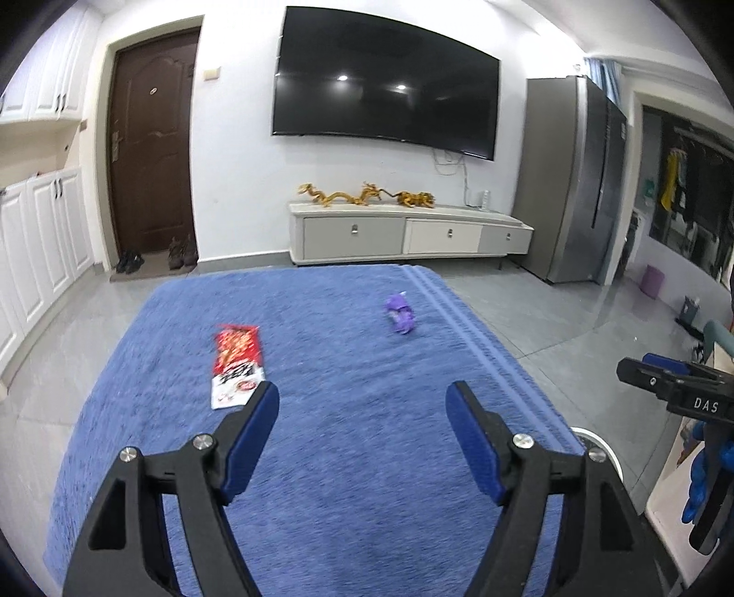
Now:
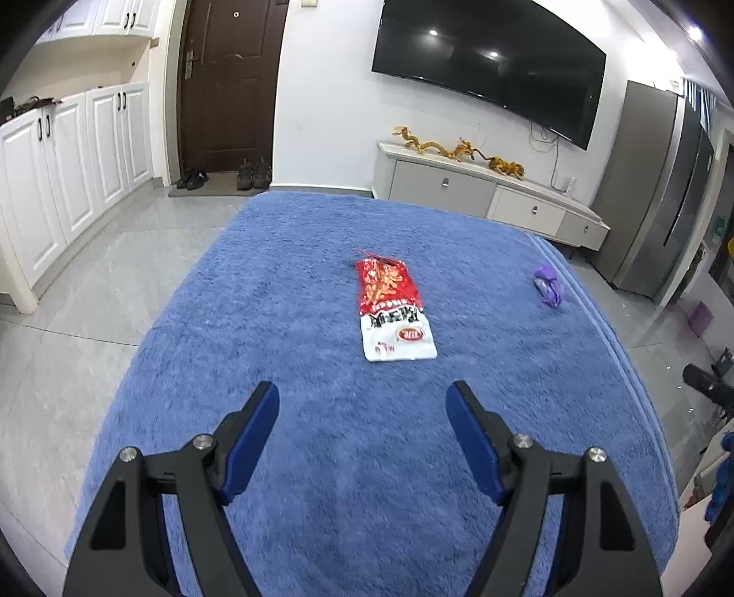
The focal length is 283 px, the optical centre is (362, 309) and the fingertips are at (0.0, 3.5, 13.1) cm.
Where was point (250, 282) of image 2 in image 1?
[146, 361]
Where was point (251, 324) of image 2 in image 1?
[144, 392]
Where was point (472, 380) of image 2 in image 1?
[294, 416]
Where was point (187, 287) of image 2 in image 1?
[107, 370]
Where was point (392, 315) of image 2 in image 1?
[234, 373]
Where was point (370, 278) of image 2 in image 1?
[224, 346]
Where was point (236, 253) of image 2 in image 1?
[139, 340]
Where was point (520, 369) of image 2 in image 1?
[347, 400]
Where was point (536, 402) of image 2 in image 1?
[362, 427]
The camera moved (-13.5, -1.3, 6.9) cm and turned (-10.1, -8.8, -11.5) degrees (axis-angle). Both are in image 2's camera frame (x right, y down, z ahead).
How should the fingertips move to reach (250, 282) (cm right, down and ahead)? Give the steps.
In image 1: (146, 361)
Lens distortion: too large to triangulate
Depth ≈ 27.4 cm
Right of the camera ≈ -11.6 cm
Down from the camera ≈ -2.8 cm
From the fingertips = (right, down, depth) - fingertips = (-11.6, -2.8, 27.4) - (0.0, 3.5, 13.1) = (-11.6, -6.3, 14.3) cm
Is that point where the fingertips would close? no
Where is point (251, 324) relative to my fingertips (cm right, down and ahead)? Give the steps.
In image 1: (144, 392)
Lens distortion: too large to triangulate
Depth ≈ 23.4 cm
Right of the camera ≈ -9.8 cm
Down from the camera ≈ 1.3 cm
From the fingertips = (right, down, depth) - fingertips = (-9.8, 1.3, 23.4) - (0.0, 3.5, 13.1) = (-9.8, -2.2, 10.3) cm
Is that point where the fingertips would close? no
